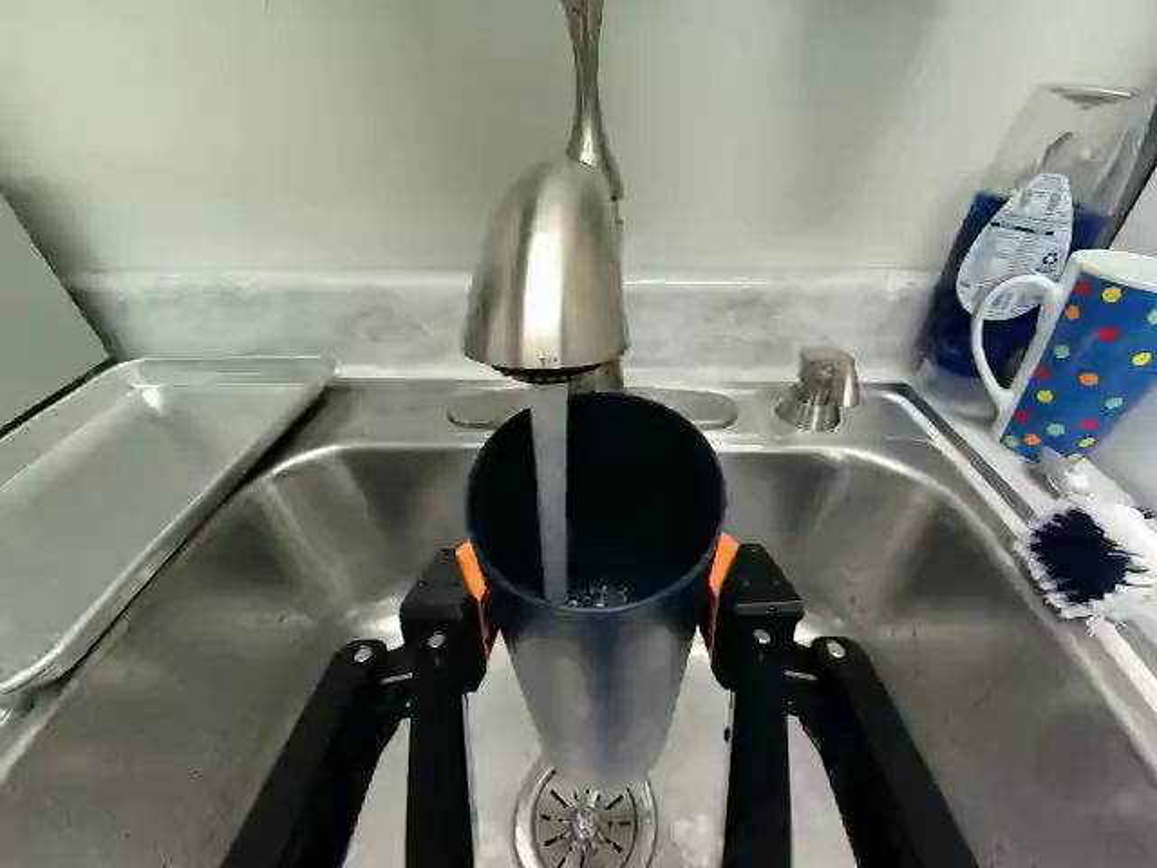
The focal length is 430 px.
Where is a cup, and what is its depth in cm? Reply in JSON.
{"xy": [601, 668], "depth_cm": 11.3}
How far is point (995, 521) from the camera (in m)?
0.294
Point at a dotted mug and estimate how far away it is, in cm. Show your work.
Pixel: (1087, 369)
Edge pixels: (1063, 272), (1063, 454)
Apparent span = 454 - 272 = 182 px
True span ≈ 13.3 cm
Depth = focal length × true span / apparent span = 430 × 13.3 / 182 = 31.4 cm
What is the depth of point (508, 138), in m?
0.357
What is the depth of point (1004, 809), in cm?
23.5
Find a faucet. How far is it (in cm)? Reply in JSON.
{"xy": [545, 308], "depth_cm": 12.3}
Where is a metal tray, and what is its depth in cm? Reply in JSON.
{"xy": [118, 469], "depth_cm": 34.5}
